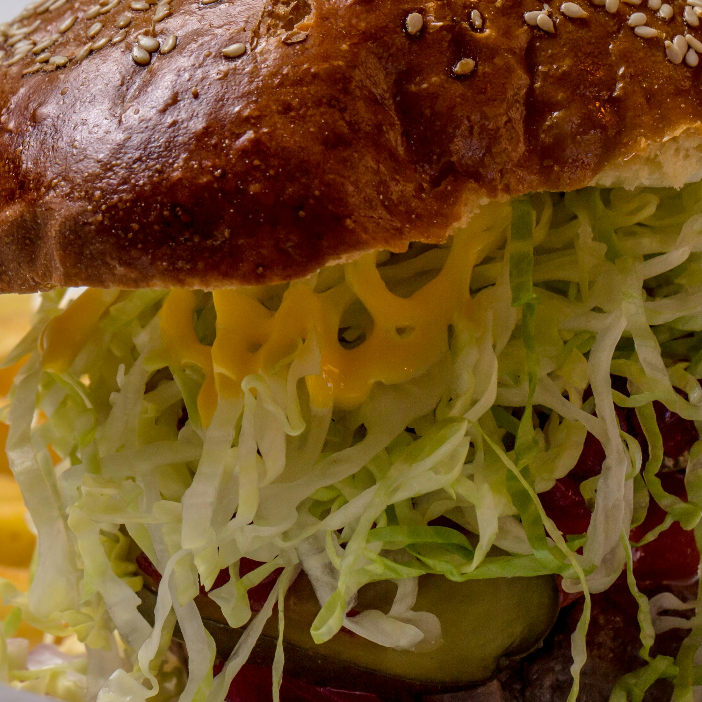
From the viewpoint of this photo, the shredded lettuce is 24.3 centimetres away.
The range from the camera to the glossy bun crust is 23.1 centimetres.
The real-world distance between the glossy bun crust near (340, 93) and the shredded lettuce near (401, 459) is approximately 4.3 centimetres.
